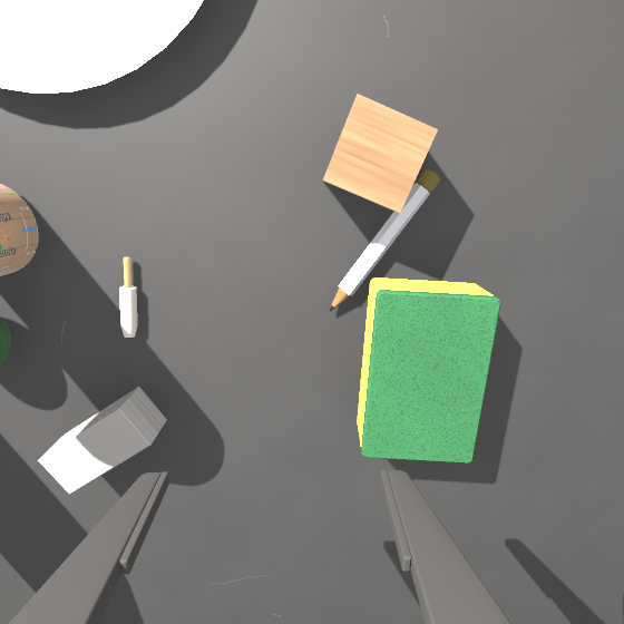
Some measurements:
How much is the distance from the plug near x=128, y=302 to the block near x=104, y=440 in meters? Reply in plain English.
Answer:
The plug near x=128, y=302 and the block near x=104, y=440 are 0.082m apart.
Which is at a greater distance from the camera, the sponge near x=425, y=369 or the cube near x=379, y=154? Reply in plain English.
Answer:
Of the sponge near x=425, y=369 and the cube near x=379, y=154, the one farther from the camera is the sponge.
Checking: how far is the pencil near x=386, y=236 from my camera right now in meters? Reply in plain English.
Answer:
The pencil near x=386, y=236 appears at a camera distance of 0.243m.
How far back from the lens is the block near x=104, y=440 in meters? Reply in plain English.
Answer:
The range from the camera to the block near x=104, y=440 is 0.259m.
What depth does the camera see the plug near x=128, y=302 at in meters? Reply in plain English.
Answer:
From the viewpoint of this photo, the plug near x=128, y=302 is 0.257m away.
Estimate the distance between the camera and the point at x=213, y=306. Report lengths in meters. Reply in plain English.
Answer:
The point at x=213, y=306 lies at roughly 0.266m from the camera.
What's the depth of the point at x=506, y=347 in this frame in meters? Reply in plain English.
Answer:
Looking through the camera, the point at x=506, y=347 is about 0.270m away.
